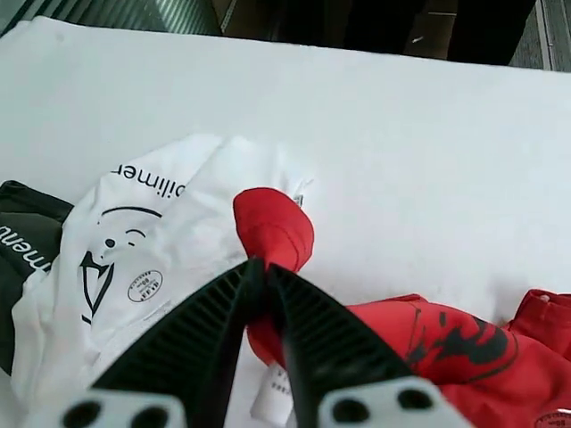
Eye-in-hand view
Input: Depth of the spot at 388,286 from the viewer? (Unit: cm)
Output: Seen from the camera, the spot at 388,286 lies at a depth of 36.8 cm.
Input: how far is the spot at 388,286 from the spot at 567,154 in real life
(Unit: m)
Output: The 3D distance between the spot at 567,154 and the spot at 388,286 comes to 0.248 m.
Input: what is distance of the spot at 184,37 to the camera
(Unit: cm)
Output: The camera is separated from the spot at 184,37 by 52.8 cm.
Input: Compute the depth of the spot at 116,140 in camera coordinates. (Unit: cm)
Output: The spot at 116,140 lies at roughly 45.6 cm from the camera.
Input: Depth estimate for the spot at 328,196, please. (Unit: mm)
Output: The range from the camera to the spot at 328,196 is 412 mm.
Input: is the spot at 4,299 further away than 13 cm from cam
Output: Yes
